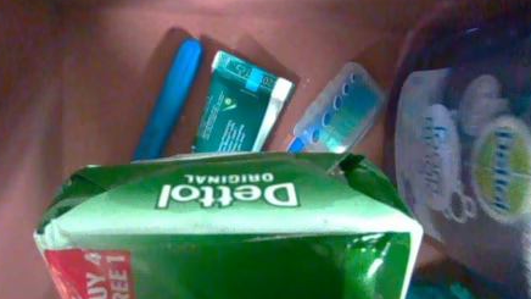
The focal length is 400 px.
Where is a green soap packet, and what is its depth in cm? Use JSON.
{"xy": [230, 258], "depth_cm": 5.5}
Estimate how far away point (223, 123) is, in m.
0.171
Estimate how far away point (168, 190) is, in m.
0.065
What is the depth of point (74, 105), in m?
0.179
